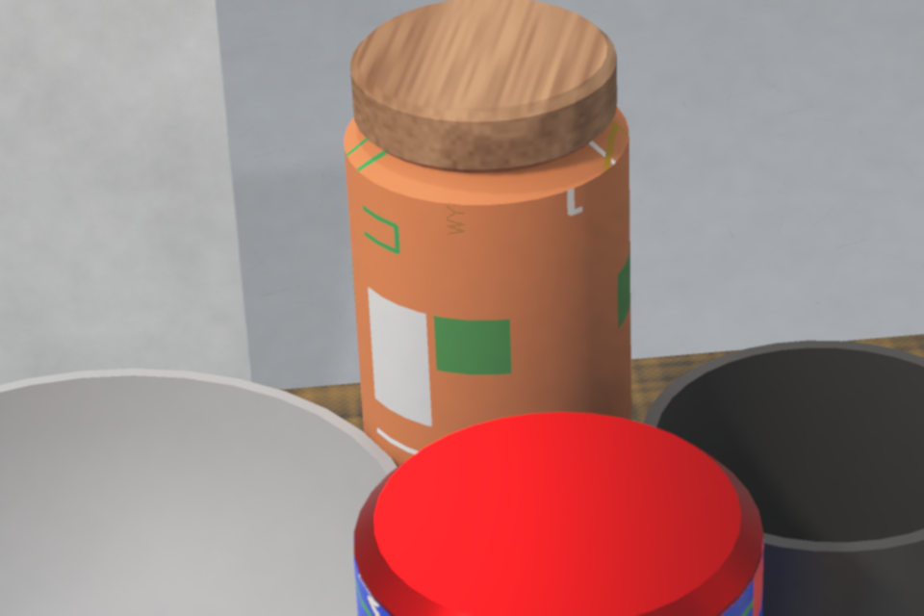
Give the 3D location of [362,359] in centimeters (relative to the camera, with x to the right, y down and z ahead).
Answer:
(-2.2, 1.1, 63.0)

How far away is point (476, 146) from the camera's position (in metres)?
0.580

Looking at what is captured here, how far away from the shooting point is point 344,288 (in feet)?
8.470

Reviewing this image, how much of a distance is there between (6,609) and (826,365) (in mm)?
198

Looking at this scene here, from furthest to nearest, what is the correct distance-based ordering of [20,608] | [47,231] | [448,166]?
[47,231], [20,608], [448,166]

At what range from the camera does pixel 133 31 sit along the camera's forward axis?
1.778m

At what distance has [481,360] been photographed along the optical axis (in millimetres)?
605

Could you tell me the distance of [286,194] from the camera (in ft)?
8.969

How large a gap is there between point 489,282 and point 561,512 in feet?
0.304

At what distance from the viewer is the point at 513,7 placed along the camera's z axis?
61.8cm

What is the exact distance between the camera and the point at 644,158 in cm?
276.8

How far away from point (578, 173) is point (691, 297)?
6.436 feet

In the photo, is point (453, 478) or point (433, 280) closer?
point (453, 478)

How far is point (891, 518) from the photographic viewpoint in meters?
0.630

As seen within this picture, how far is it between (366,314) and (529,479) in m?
0.107

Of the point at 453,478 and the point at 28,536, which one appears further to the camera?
the point at 28,536

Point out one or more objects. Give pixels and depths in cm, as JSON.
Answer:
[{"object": "jar", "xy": [487, 220], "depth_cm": 58.7}]

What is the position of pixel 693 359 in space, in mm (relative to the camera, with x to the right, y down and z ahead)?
(62, 14, 761)
